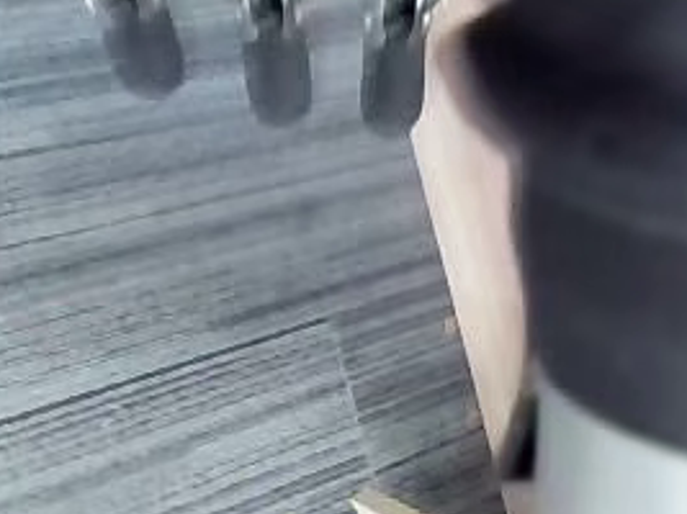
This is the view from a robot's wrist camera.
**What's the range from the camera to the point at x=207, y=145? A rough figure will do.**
25 in

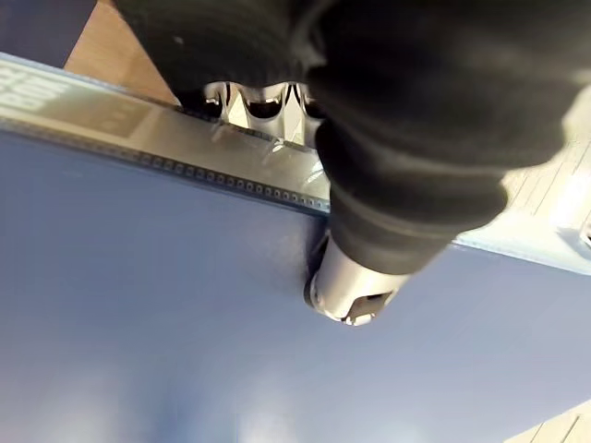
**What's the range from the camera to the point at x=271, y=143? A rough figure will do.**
5 in

